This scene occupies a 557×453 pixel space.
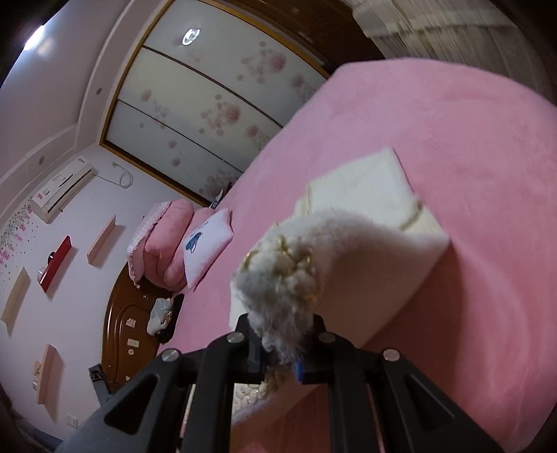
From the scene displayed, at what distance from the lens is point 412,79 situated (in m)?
0.390

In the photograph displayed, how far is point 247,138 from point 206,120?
1.577ft

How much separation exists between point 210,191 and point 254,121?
1.037m

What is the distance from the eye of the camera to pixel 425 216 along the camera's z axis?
0.251m

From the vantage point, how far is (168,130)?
1.886 m

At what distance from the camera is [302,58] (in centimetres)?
146.1

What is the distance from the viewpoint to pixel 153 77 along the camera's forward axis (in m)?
1.410

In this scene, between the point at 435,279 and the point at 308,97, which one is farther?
the point at 308,97

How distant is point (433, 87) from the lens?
0.309 metres

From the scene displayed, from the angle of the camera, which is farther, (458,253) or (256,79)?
(256,79)

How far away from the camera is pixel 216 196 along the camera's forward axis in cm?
257.8

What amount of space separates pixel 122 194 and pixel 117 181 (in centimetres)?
19.8

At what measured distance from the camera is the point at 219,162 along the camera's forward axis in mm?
2261

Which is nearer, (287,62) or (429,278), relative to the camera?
(429,278)

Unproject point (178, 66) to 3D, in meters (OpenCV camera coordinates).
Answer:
(-0.976, -1.632, 1.387)

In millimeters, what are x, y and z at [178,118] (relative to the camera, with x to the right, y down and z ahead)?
(-1062, -1239, 1805)

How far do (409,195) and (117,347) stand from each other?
5.382 feet
